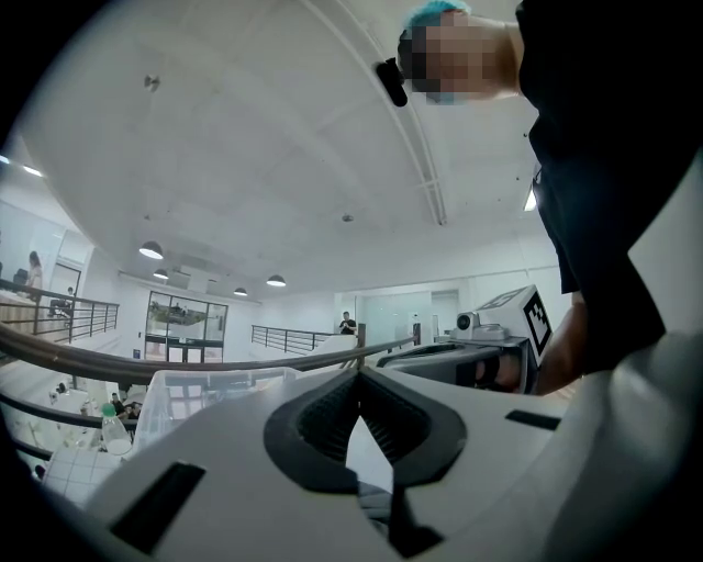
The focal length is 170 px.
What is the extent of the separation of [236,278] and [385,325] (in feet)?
20.044

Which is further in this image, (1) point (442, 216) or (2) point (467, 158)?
(1) point (442, 216)

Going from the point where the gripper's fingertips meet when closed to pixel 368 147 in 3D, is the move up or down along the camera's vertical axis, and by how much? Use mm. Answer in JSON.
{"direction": "up", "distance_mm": 1954}

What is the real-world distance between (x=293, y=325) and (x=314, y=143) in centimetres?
522.0

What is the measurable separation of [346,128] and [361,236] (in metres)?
2.683

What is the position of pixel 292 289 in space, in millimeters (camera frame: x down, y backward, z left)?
(219, -5319, 2012)

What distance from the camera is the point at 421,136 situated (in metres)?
1.522

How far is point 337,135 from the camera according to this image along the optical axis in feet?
5.864

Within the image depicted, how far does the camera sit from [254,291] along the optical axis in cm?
646.7

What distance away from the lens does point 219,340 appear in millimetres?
5873

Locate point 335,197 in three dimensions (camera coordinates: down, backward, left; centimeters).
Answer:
(-162.1, -292.7, 33.9)

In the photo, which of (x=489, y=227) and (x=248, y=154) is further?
(x=489, y=227)

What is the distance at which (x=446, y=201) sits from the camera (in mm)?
2613

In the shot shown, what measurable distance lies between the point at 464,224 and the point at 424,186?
1.397 metres

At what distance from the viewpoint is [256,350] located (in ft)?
20.746

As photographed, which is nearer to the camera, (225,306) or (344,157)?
(344,157)

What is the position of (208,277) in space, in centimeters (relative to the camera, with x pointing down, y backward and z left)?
(-19.3, -472.3, 506.7)

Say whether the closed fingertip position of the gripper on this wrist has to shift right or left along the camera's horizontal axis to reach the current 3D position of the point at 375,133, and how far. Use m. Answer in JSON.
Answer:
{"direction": "right", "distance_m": 0.273}

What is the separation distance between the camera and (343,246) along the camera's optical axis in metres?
4.482

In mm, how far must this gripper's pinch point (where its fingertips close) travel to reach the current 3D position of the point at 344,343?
3625

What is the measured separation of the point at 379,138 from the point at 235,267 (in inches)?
249.63

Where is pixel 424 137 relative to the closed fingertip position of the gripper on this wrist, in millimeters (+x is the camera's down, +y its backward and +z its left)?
(-1807, -1429, -847)

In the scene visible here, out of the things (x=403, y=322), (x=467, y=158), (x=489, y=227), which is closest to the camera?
(x=467, y=158)

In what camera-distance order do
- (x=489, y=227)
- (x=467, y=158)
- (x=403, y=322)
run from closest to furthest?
(x=467, y=158) < (x=489, y=227) < (x=403, y=322)

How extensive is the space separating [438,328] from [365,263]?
11.115 feet

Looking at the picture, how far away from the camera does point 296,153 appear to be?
2.022 meters

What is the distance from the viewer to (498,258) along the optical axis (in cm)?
258.8
